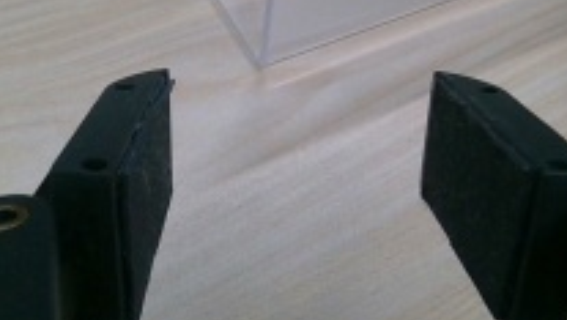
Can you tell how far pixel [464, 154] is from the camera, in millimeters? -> roughly 98 mm
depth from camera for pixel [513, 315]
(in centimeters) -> roughly 8.8 cm
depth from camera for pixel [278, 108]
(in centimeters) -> roughly 18.2 cm
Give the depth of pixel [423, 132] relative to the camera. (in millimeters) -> roughly 183 mm
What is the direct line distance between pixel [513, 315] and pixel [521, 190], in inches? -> roughly 0.8 in
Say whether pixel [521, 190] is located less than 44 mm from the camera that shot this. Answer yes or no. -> no
